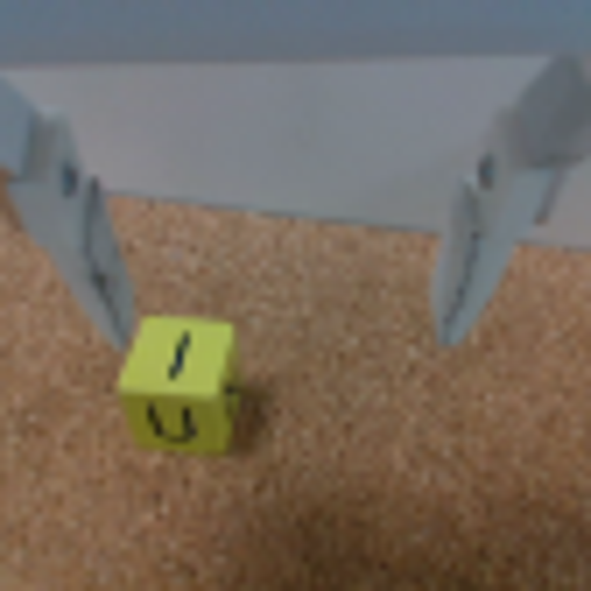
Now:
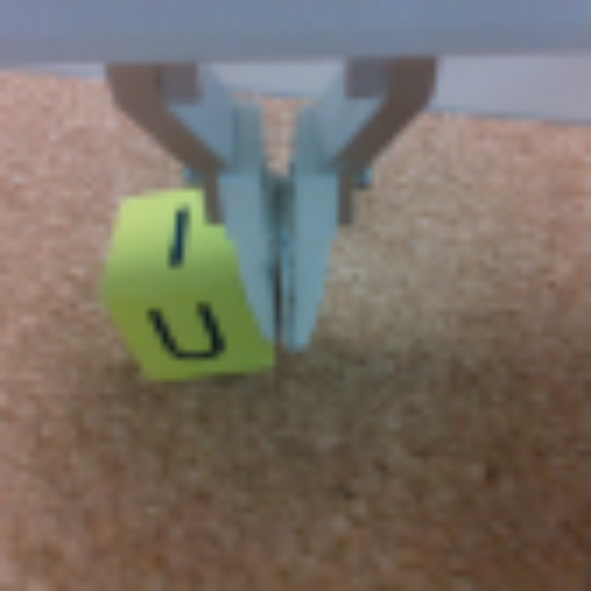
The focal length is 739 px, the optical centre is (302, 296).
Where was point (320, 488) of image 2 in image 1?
[137, 492]
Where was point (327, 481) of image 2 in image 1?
[142, 487]
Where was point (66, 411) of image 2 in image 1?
out of view
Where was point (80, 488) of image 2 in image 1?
out of view
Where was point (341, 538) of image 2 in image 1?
[144, 525]
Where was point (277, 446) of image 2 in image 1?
[114, 463]
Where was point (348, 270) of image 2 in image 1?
hidden
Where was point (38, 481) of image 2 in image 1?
out of view
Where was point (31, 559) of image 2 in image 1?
out of view
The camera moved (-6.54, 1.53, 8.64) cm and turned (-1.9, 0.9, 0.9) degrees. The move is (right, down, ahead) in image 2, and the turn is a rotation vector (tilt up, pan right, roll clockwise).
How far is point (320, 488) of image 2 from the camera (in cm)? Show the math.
Same point in image 1: (137, 492)
Lens distortion: small
With the camera's turn undone = (137, 492) rotated by (1.9, -0.9, -0.9) degrees = (129, 469)
Shift in x = 129 − 320 = -191 px
Pixels from centre = 129 − 302 = -173 px
Depth = (focal length × move right − pixels from centre × move ahead) / shift = (739 × (-6.54) − (-173) × 8.64) / (-191) = (-4833.06 − (-1494.72)) / (-191) = -3338.34 / (-191) = 17.5 cm
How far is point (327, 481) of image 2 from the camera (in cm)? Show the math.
Same point in image 1: (142, 487)
Lens distortion: small
With the camera's turn undone = (142, 487) rotated by (1.9, -0.9, -0.9) degrees = (134, 464)
Shift in x = 134 − 327 = -193 px
Pixels from centre = 134 − 302 = -168 px
Depth = (focal length × move right − pixels from centre × move ahead) / shift = (739 × (-6.54) − (-168) × 8.64) / (-193) = (-4833.06 − (-1451.52)) / (-193) = -3381.54 / (-193) = 17.5 cm
